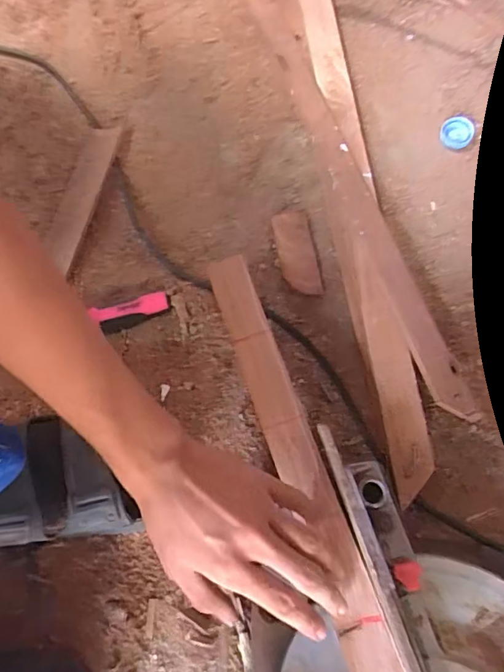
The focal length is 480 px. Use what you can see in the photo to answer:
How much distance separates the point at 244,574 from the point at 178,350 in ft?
0.780

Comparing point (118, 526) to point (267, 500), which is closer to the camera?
point (267, 500)

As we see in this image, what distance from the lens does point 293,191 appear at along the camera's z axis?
525 mm

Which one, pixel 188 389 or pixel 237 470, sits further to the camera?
pixel 188 389

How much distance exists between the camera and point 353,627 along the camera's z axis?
0.346m

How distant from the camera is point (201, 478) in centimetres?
31.6

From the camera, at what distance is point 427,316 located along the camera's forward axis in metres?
0.432

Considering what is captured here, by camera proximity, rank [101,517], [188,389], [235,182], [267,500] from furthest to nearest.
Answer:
[235,182], [188,389], [101,517], [267,500]

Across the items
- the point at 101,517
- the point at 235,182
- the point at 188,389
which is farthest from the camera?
the point at 235,182

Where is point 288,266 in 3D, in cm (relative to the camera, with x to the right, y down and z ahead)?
(3.8, -7.1, 49.3)

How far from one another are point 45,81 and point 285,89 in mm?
308

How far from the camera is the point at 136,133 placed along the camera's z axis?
0.567 meters

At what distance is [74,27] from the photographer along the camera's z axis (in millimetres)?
623

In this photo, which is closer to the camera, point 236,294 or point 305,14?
point 236,294

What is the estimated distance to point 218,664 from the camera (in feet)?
1.289

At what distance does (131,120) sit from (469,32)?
391 millimetres

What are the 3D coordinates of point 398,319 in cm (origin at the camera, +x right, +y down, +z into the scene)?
(13.4, -1.5, 43.9)

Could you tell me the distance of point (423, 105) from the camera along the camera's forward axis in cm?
51.5

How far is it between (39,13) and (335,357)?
0.604 meters

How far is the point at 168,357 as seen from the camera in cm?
47.6

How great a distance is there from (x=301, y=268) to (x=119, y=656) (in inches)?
15.11

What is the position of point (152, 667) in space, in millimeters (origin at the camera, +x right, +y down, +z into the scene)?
(-83, 274, 396)

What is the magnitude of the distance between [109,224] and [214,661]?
1.434 feet
